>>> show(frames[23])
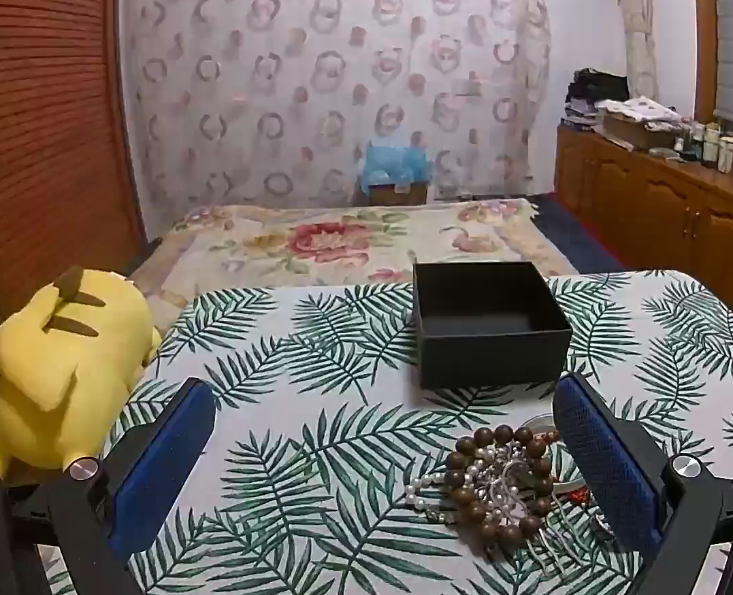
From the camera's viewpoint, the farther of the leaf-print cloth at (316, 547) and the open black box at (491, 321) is the open black box.
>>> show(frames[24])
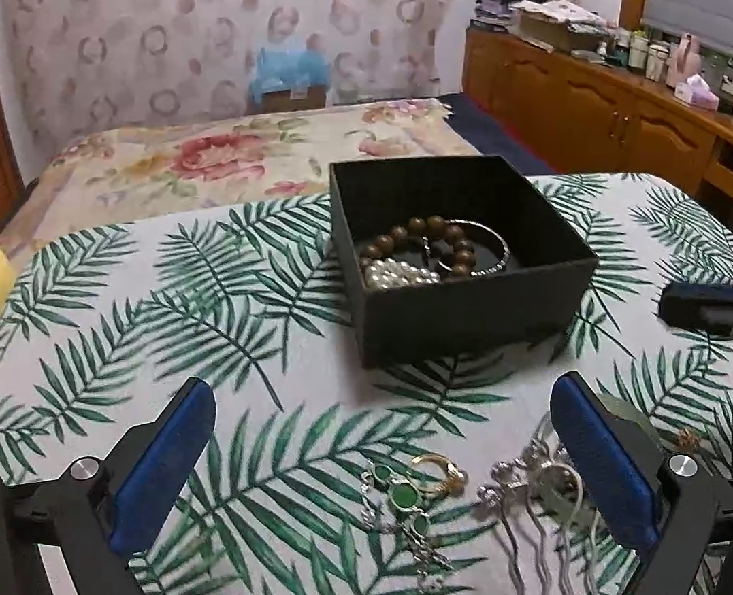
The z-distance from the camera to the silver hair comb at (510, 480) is 16 centimeters.
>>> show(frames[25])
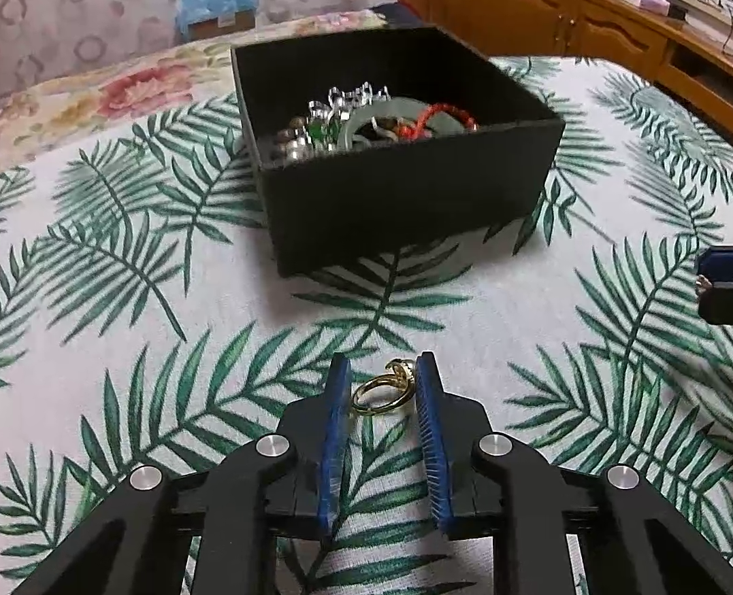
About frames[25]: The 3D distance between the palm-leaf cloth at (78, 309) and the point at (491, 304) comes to 18 centimeters.
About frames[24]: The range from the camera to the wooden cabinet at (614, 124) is 125 centimeters.
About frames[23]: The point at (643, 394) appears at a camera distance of 31 centimeters.
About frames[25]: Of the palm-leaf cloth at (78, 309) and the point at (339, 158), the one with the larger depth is the palm-leaf cloth at (78, 309).
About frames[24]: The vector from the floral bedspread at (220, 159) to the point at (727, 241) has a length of 112 centimeters.
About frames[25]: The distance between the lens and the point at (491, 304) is 17 centimeters.
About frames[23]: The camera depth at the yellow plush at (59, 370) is 46 centimeters.
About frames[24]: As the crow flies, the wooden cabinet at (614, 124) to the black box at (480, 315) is 150 centimeters.
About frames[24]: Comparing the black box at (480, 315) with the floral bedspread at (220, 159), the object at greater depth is the floral bedspread.
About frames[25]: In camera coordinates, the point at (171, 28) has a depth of 150 centimeters.
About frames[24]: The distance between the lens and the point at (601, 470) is 8 centimeters.
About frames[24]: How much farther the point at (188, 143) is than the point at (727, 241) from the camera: 79 centimeters.
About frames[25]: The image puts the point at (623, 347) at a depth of 15 centimeters.
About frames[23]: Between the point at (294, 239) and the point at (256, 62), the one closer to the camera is the point at (294, 239).
